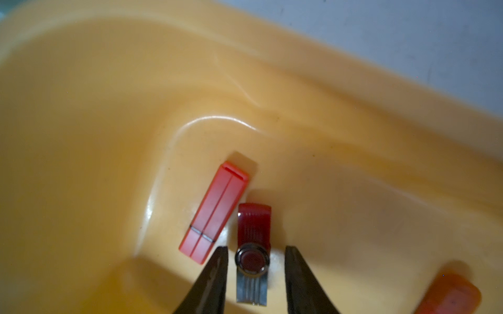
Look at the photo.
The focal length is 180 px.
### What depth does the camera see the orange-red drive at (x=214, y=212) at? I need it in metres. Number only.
0.094

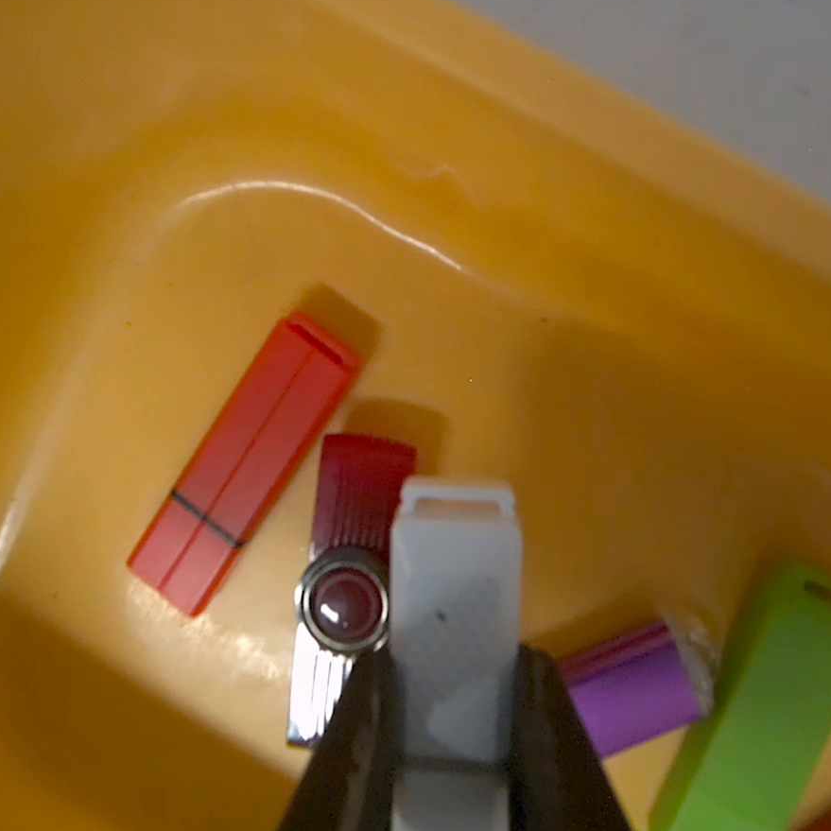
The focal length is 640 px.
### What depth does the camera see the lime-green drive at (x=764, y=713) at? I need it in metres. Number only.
0.113

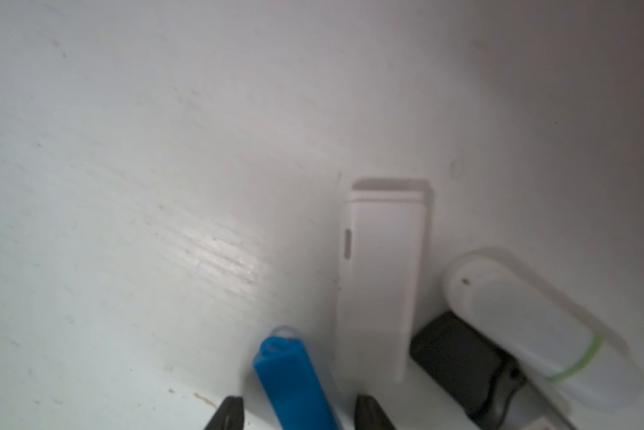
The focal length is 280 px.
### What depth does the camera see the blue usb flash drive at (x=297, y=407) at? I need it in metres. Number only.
0.087

